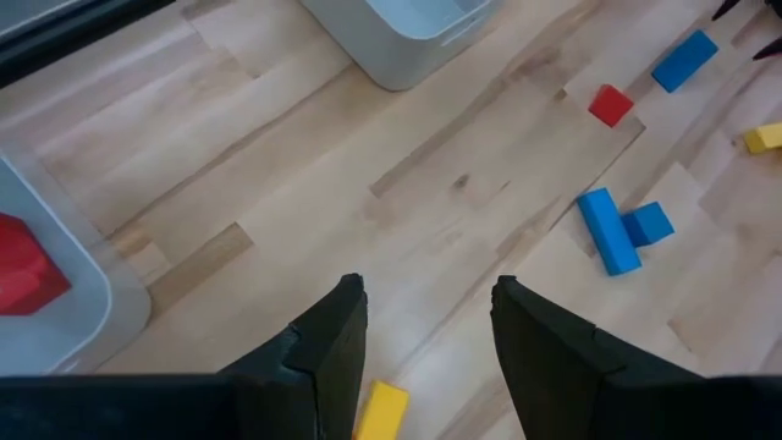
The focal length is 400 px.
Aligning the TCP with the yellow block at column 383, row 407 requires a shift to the left.
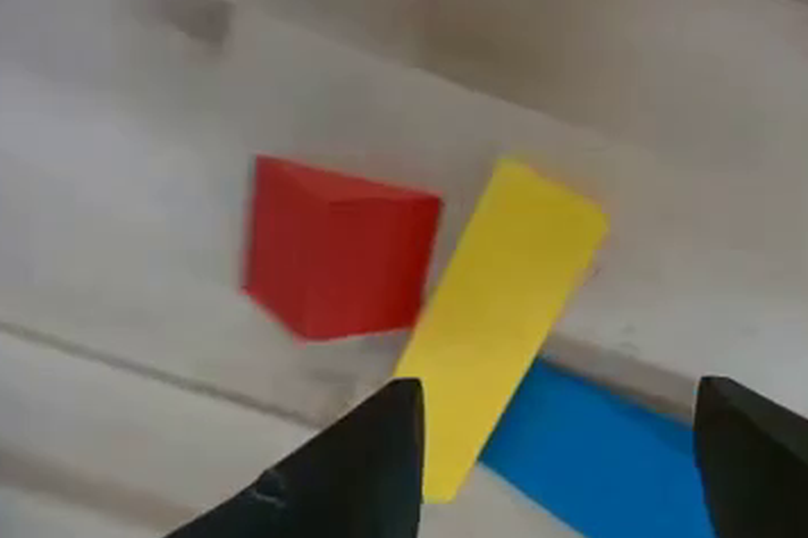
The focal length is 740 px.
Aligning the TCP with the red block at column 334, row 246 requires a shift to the left.
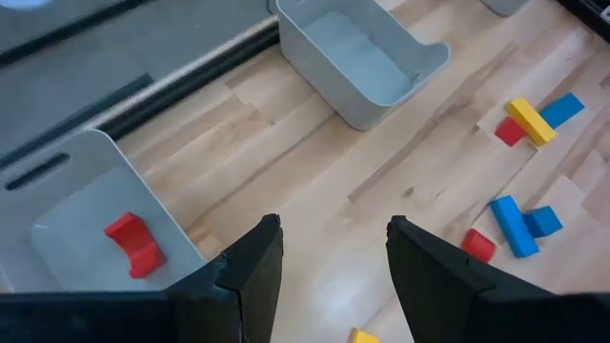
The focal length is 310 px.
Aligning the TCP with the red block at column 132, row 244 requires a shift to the left.
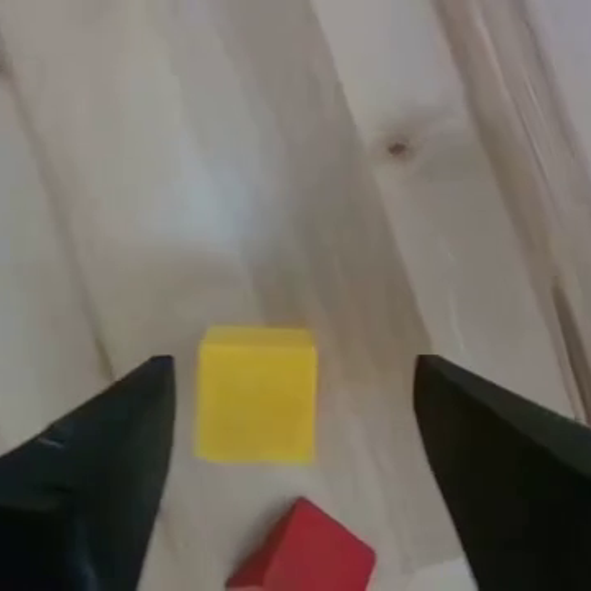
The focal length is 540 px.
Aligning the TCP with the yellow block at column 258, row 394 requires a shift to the left.
